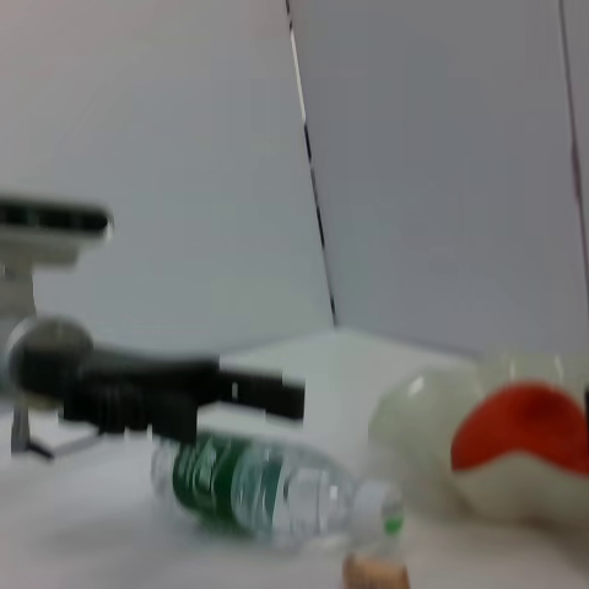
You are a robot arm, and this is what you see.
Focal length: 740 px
is the bottle thinner than 5 inches across
Yes or no?

Yes.

